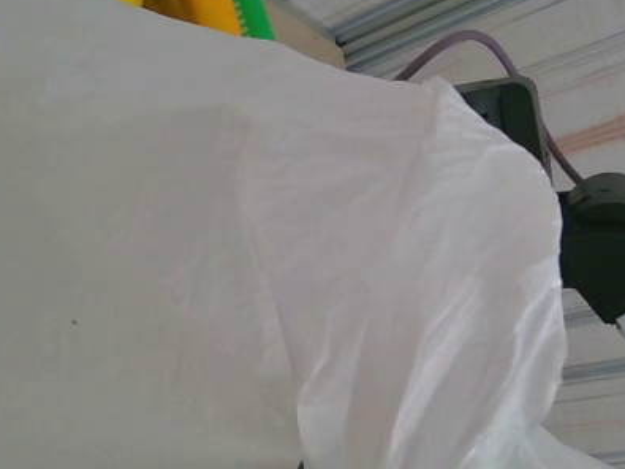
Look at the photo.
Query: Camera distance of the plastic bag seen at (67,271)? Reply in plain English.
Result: It's roughly 21.4 centimeters from the lens.
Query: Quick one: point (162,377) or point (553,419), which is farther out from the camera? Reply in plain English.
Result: I think point (553,419).
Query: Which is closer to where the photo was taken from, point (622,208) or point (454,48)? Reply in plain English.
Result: I'd say point (622,208).
